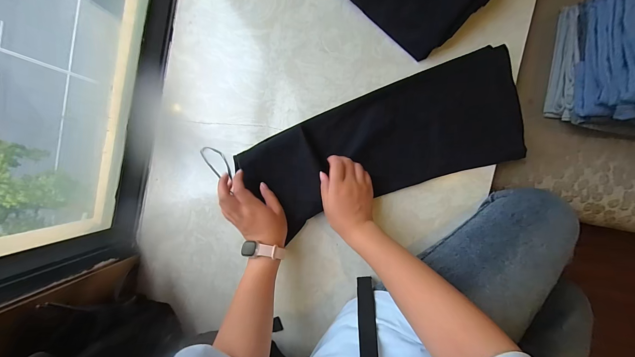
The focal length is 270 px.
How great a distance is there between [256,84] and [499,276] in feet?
1.549

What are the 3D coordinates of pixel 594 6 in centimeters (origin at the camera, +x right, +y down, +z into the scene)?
(40.9, -25.4, 39.9)

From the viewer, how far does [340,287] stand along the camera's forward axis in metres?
0.479

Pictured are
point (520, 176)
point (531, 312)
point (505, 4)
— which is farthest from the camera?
point (520, 176)

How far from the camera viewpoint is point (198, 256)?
0.509 m

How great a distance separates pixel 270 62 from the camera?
0.480 m

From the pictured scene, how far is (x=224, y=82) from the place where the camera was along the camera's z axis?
488 mm

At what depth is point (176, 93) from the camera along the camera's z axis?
1.619ft

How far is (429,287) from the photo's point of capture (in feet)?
0.991

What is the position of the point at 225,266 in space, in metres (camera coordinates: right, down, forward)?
(-0.171, 0.164, 0.504)

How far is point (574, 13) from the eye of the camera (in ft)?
1.444

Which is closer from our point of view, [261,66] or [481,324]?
[481,324]

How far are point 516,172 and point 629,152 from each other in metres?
0.194

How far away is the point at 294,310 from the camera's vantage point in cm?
48.9

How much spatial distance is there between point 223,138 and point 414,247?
1.267 ft

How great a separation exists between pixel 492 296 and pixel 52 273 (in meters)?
0.596

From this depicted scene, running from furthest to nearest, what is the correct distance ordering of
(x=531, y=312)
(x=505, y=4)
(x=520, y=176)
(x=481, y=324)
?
(x=520, y=176) > (x=505, y=4) > (x=531, y=312) > (x=481, y=324)

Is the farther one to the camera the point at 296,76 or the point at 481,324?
the point at 296,76

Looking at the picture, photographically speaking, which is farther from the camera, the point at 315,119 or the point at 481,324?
the point at 315,119

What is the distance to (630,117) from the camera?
0.363 m

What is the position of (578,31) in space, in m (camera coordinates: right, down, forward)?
(0.412, -0.233, 0.428)

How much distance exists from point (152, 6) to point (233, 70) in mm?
185

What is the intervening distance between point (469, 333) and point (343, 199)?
0.208m
